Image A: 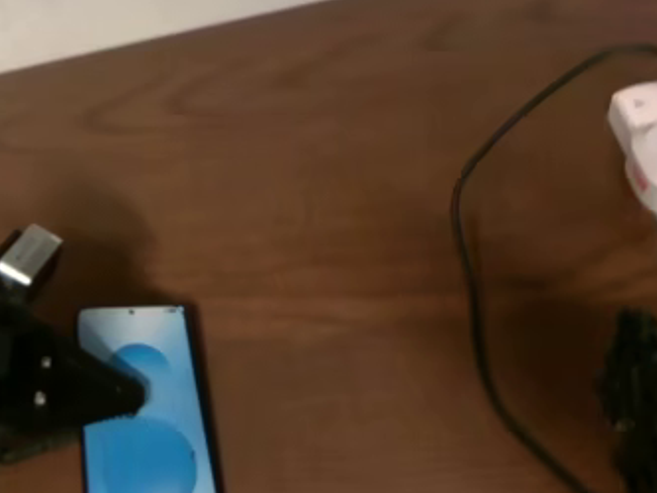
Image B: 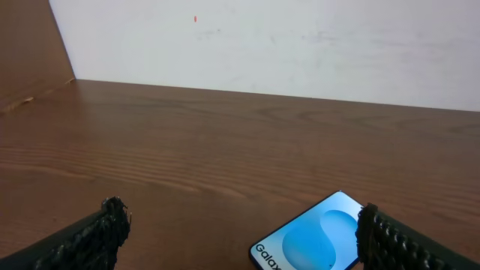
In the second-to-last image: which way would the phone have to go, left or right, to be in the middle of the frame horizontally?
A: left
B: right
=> B: right
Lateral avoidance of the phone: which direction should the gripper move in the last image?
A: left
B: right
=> A: left
